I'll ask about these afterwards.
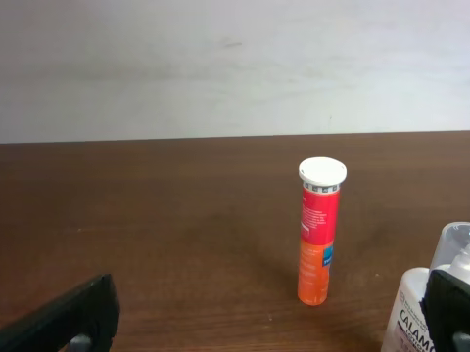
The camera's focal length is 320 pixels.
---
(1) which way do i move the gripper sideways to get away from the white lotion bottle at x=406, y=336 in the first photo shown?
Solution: Left.
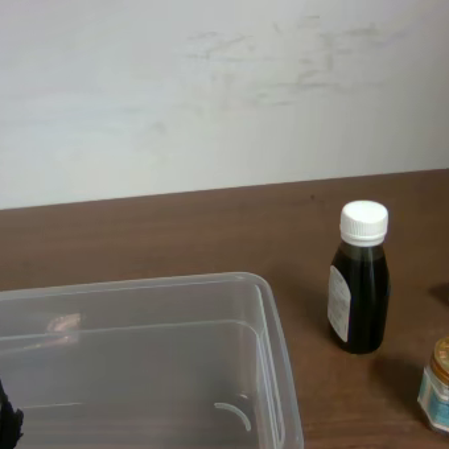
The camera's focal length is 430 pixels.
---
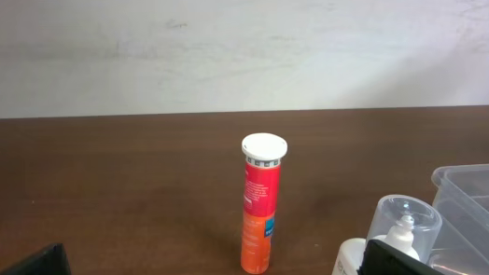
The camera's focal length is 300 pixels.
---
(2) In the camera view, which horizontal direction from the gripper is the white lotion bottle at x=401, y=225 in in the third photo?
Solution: Right.
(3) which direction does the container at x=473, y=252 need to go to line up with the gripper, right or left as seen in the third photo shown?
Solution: Left.
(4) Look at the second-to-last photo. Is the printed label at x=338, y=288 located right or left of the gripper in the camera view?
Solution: Right.
